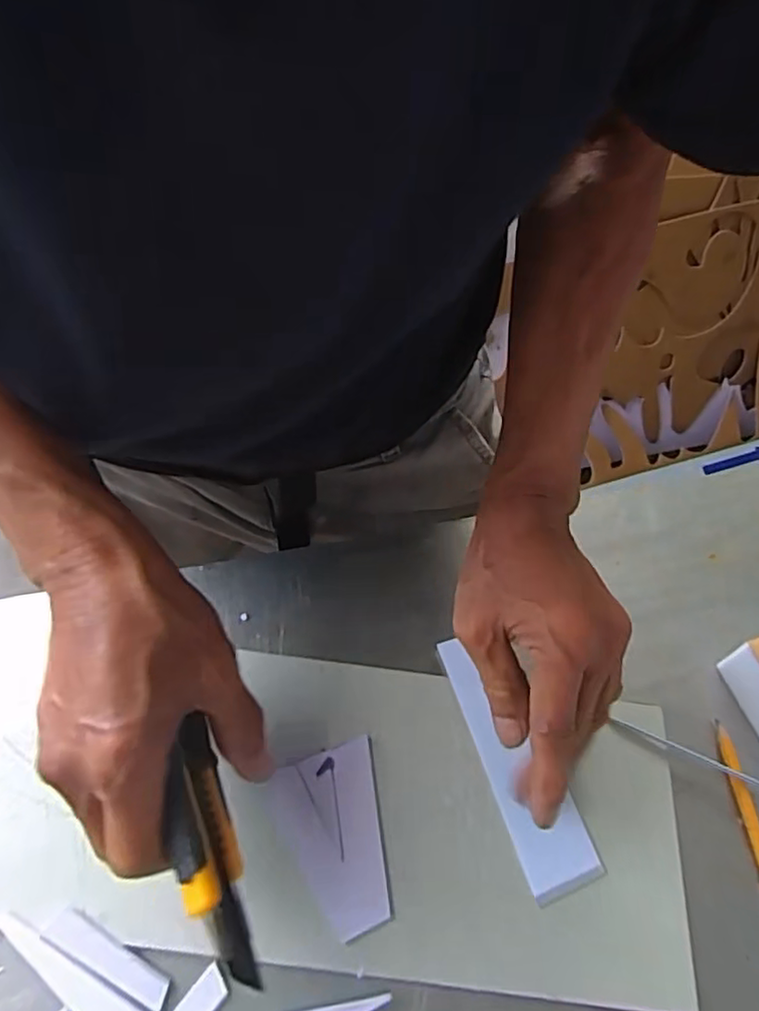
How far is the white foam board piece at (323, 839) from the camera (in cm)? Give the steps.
Endpoints: (315, 753), (365, 935)
Real span ≈ 9.5 cm
Span in the image = √((365 - 315)² + (935 - 753)²) = 189 px
Focal length ≈ 620 px
Distance from the camera = focal length · real span / span in the image = 620 · 9.5 / 189 = 31.2 cm
